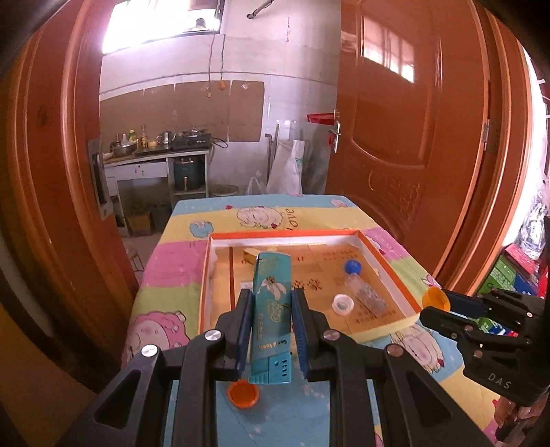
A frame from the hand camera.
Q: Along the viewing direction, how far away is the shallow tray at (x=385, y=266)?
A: Estimated at 33.0 cm.
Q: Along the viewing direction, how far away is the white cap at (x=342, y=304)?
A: Estimated at 27.3 cm.
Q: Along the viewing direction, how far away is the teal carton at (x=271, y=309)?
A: Estimated at 11.2 cm.
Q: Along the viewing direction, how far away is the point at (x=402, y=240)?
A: Estimated at 70.2 cm.
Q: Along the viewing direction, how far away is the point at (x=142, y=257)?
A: Estimated at 147.1 cm.
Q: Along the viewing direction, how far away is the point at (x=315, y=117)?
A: Estimated at 154.1 cm.
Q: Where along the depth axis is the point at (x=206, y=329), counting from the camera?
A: Around 22.5 cm.
